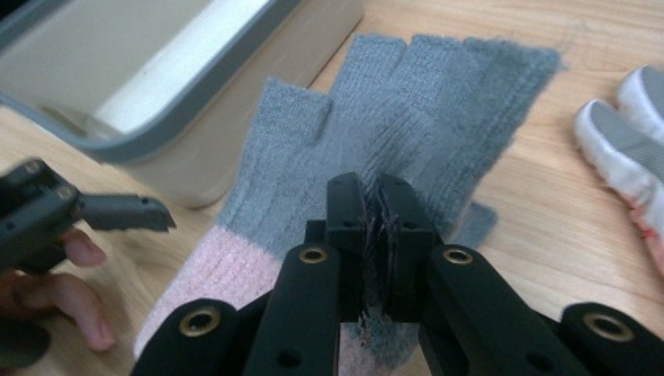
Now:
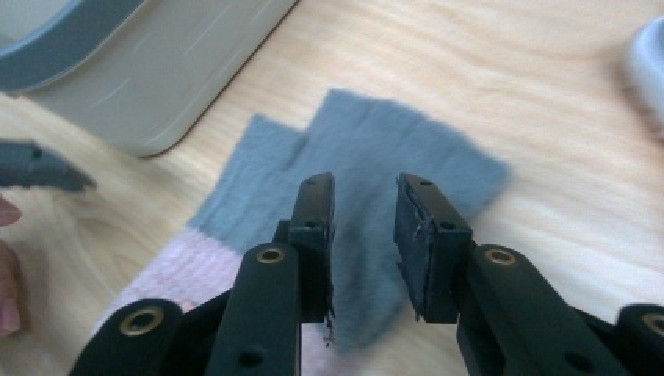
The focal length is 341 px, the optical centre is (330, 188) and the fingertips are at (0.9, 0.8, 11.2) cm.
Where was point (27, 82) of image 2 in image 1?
[136, 155]
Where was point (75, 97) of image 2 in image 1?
[160, 166]
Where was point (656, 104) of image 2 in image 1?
[599, 162]
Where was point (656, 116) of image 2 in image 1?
[599, 171]
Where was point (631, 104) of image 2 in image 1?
[582, 161]
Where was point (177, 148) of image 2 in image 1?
[223, 199]
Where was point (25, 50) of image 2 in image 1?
[145, 134]
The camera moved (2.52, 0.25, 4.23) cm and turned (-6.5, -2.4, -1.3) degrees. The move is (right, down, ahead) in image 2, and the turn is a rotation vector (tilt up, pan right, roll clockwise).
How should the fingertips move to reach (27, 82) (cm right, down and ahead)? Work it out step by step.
Same point in image 1: (136, 155)
Lens distortion: small
Corrected for the turn = (136, 155) rotated by (6.5, 2.4, 1.3) degrees = (152, 112)
Shift in x = 152 - 27 = 125 px
Pixels from centre = 152 - 330 = -178 px
Depth = (focal length * move right - pixels from centre * move ahead) / shift = (341 * 2.52 - (-178) * 4.23) / 125 = (859.32 - (-752.94)) / 125 = 1612.26 / 125 = 12.9 cm
Right of the camera ≈ -11.6 cm
Down from the camera ≈ -4.1 cm
From the fingertips = (right, down, depth) - fingertips = (-11.6, -4.1, 12.9) - (0.9, 0.8, 11.2) = (-12.5, -4.9, 1.7) cm
Between the fingers? no
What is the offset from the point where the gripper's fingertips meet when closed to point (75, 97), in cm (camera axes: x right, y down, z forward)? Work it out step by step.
Same point in image 1: (160, 166)
Lens distortion: small
Corrected for the turn = (160, 166) rotated by (6.5, 2.4, 1.3) degrees = (176, 124)
Shift in x = 176 - 75 = 101 px
Pixels from centre = 176 - 330 = -154 px
Depth = (focal length * move right - pixels from centre * move ahead) / shift = (341 * 2.52 - (-154) * 4.23) / 101 = (859.32 - (-651.42)) / 101 = 1510.74 / 101 = 15.0 cm
Right of the camera = (x - centre x) * depth / focal length = (75 - 330) * 15.0 / 341 = -11.2 cm
Down from the camera = (y - centre y) * depth / focal length = (97 - 188) * 15.0 / 341 = -4.0 cm
From the fingertips = (right, down, depth) - fingertips = (-11.2, -4.0, 15.0) - (0.9, 0.8, 11.2) = (-12.1, -4.8, 3.8) cm
Between the fingers? no
